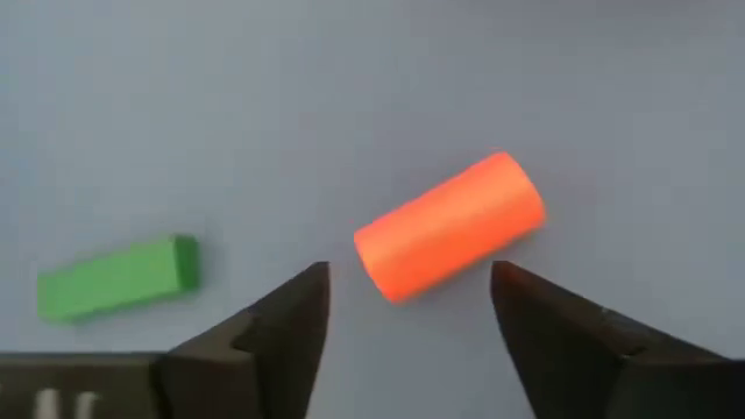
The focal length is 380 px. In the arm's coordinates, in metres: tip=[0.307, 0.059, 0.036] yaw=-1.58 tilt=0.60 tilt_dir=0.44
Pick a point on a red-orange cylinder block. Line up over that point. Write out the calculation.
Red-orange cylinder block: at (449, 227)
Where the gripper would land: (421, 276)
Gap right in the image ~ 0.011 m
Gap up in the image ~ 0.017 m
Image right, in the arm's axes = (cos(yaw), sin(yaw)) = (cos(-1.58), sin(-1.58)) = (-0.009, -1.000)
Image up, in the arm's axes = (-sin(yaw), cos(yaw)) = (1.000, -0.009)
Move = gap right * image right + gap up * image up = 0.011 * (-0.009, -1.000) + 0.017 * (1.000, -0.009) = (0.017, -0.011) m
New position = tip + move = (0.307, 0.059) + (0.017, -0.011) = (0.324, 0.048) m
Distance to move = sqrt(0.017**2 + (-0.011)**2) = 0.02025 m
Lined up before moving (within 0.02 m)? 0.02025 >= 0.02, so no
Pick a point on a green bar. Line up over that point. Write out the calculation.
Green bar: at (114, 277)
Where the gripper would land: (421, 276)
Gap right in the image ~ -0.144 m
Gap up in the image ~ -0.001 m
Image right, in the arm's axes = (cos(yaw), sin(yaw)) = (cos(-1.58), sin(-1.58)) = (-0.009, -1.000)
Image up, in the arm's axes = (-sin(yaw), cos(yaw)) = (1.000, -0.009)
Move = gap right * image right + gap up * image up = -0.144 * (-0.009, -1.000) + (-0.001) * (1.000, -0.009) = (0.000, 0.144) m
New position = tip + move = (0.307, 0.059) + (0.000, 0.144) = (0.307, 0.203) m
Distance to move = sqrt(0.000**2 + 0.144**2) = 0.144 m
Lined up before moving (within 0.02 m)? 0.144 >= 0.02, so no
